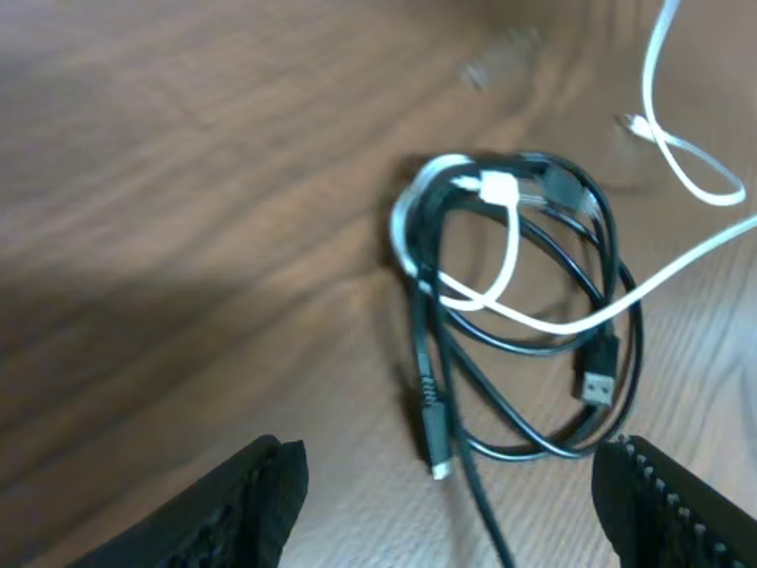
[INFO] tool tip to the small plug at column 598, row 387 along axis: 11.0 centimetres
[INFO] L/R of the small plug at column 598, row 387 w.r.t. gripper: Right
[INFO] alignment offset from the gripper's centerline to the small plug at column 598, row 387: Right by 6.4 centimetres, down by 6.6 centimetres
